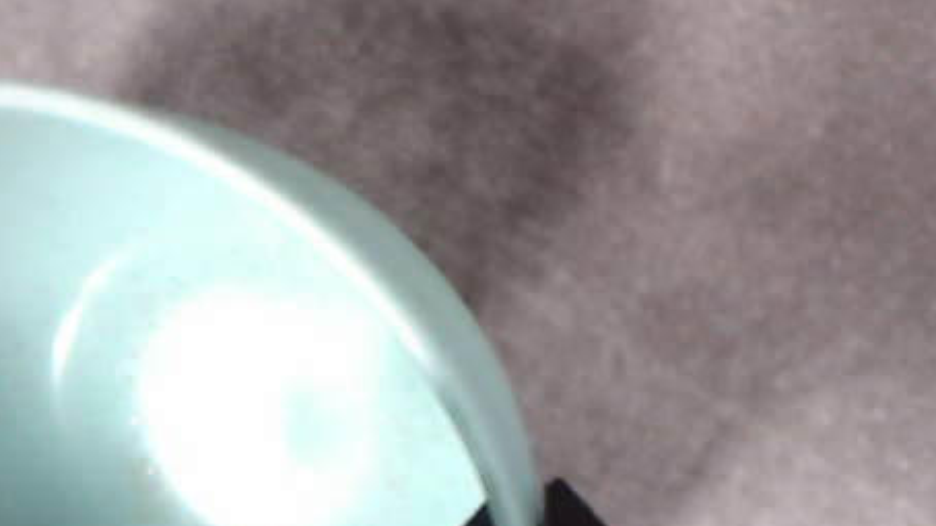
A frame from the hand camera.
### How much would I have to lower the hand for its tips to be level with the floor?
1.4 inches

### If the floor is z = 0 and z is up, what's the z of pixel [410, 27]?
0.0 inches

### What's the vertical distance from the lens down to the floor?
5.8 inches

